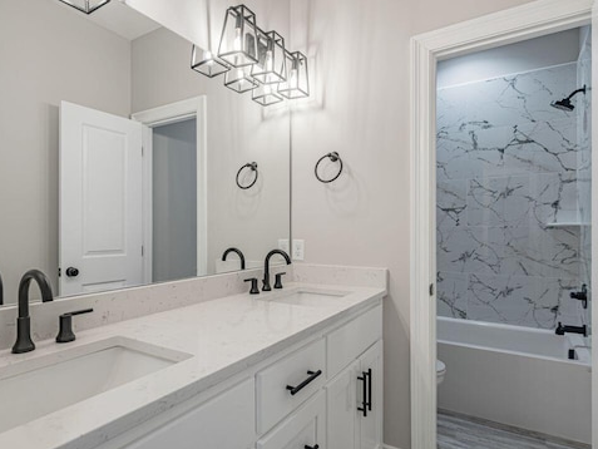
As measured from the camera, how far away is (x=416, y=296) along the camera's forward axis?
192 centimetres

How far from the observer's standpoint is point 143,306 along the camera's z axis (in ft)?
4.47

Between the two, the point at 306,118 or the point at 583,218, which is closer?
the point at 306,118

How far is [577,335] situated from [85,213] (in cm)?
311

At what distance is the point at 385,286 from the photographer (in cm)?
198

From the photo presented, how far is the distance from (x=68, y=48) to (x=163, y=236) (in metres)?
0.69

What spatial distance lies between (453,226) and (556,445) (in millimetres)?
1677

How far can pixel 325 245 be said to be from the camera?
2.18 meters

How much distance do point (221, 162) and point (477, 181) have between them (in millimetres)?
2332

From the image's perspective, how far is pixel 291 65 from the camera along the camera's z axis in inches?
85.2

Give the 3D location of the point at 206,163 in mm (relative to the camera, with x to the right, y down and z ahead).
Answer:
(-416, -270, 1776)

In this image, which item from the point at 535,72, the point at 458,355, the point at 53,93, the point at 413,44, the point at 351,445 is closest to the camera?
the point at 53,93

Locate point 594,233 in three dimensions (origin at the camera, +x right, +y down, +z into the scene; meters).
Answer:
(1.06, 0.03, 1.54)

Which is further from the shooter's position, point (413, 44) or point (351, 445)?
point (413, 44)

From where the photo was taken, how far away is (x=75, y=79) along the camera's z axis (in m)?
1.19

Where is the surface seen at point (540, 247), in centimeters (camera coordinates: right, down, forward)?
(177, 17, 313)

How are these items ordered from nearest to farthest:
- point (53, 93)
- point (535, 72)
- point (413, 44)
point (53, 93)
point (413, 44)
point (535, 72)

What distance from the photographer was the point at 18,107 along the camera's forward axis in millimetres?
1044

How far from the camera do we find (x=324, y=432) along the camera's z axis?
4.44ft

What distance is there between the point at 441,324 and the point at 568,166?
1.48 m

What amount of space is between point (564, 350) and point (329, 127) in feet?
7.50

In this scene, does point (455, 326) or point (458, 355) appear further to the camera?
point (455, 326)

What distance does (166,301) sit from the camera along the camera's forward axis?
1.46 m
